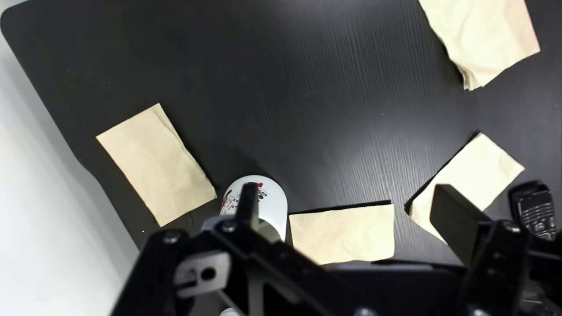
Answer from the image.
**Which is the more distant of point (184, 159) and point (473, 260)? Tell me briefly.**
Probably point (184, 159).

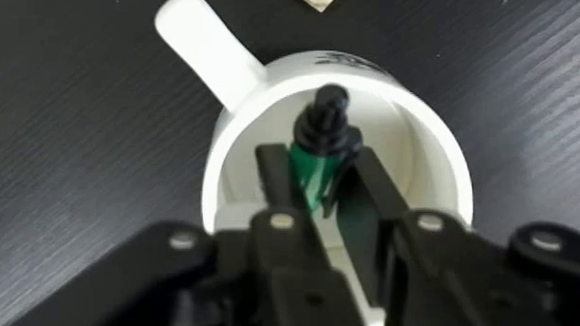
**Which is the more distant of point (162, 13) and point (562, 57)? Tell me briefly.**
Probably point (562, 57).

